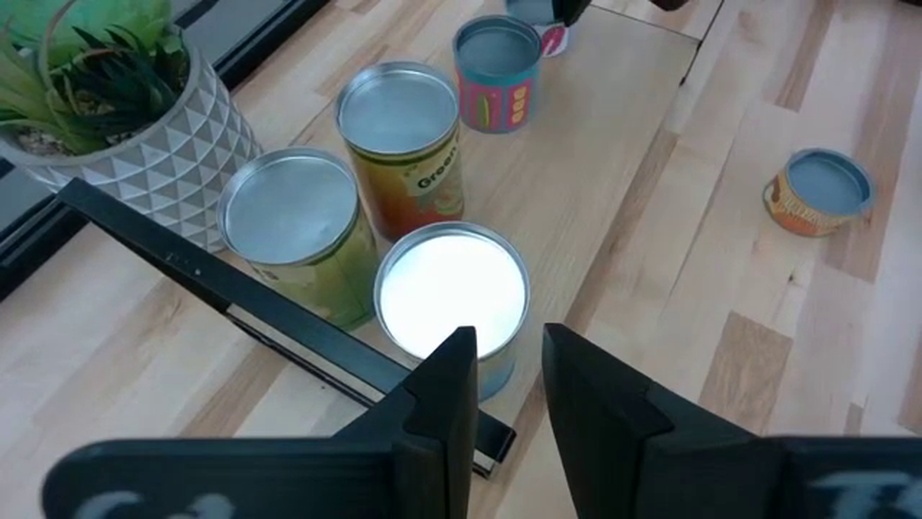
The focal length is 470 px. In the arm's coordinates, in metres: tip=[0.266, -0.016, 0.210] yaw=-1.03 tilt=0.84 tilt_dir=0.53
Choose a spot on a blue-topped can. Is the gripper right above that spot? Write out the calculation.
Blue-topped can: at (497, 42)
Going straight down, the gripper lands at: (475, 454)
Error right in the picture: about 0.014 m
Error up in the picture: about 0.272 m
Picture right, in the arm's axes = (cos(yaw), sin(yaw)) = (cos(-1.03), sin(-1.03)) = (0.515, -0.857)
Picture up, in the arm's axes = (-sin(yaw), cos(yaw)) = (0.857, 0.515)
Move = error right * picture right + error up * picture up = 0.014 * (0.515, -0.857) + 0.272 * (0.857, 0.515) = (0.240, 0.128) m
Goal = tip + move = (0.266, -0.016) + (0.240, 0.128) = (0.506, 0.112) m
Distance to move = sqrt(0.240^2 + 0.128^2) = 0.272 m
Lined up (within 0.02 m)? 0.272 >= 0.02, so no
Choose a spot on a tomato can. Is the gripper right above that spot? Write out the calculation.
Tomato can: at (817, 195)
Going straight down, the gripper lands at: (475, 454)
Error right in the picture: about 0.267 m
Error up in the picture: about 0.185 m
Picture right, in the arm's axes = (cos(yaw), sin(yaw)) = (cos(-1.03), sin(-1.03)) = (0.515, -0.857)
Picture up, in the arm's axes = (-sin(yaw), cos(yaw)) = (0.857, 0.515)
Move = error right * picture right + error up * picture up = 0.267 * (0.515, -0.857) + 0.185 * (0.857, 0.515) = (0.296, -0.134) m
Goal = tip + move = (0.266, -0.016) + (0.296, -0.134) = (0.562, -0.150) m
Distance to move = sqrt(0.296^2 + (-0.134)^2) = 0.325 m
Lined up (within 0.02 m)? 0.325 >= 0.02, so no
